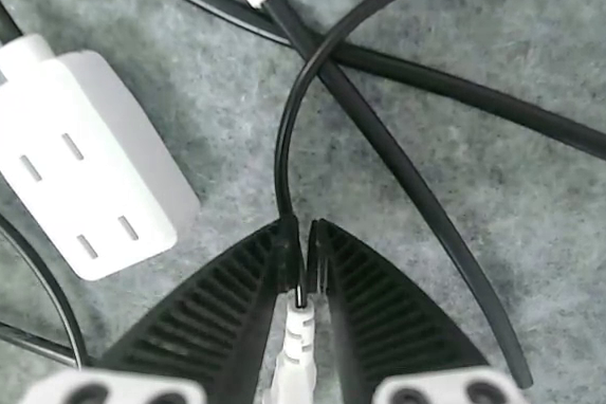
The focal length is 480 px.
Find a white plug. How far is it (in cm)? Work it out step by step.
Position in the image: (75, 145)
Edge pixels: (7, 45), (149, 257)
Size in the image = √((149 − 7)² + (257 − 45)²) = 255 px
Actual size ≈ 5.8 cm
Depth = focal length × actual size / size in the image = 480 × 5.8 / 255 = 10.9 cm
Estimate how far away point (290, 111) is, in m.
0.113
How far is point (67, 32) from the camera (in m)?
0.121
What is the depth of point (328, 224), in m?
0.125
